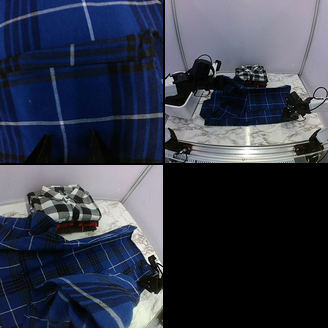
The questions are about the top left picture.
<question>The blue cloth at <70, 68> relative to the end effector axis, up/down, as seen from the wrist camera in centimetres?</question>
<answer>5.6 up</answer>
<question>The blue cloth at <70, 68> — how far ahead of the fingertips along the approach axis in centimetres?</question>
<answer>2.5</answer>
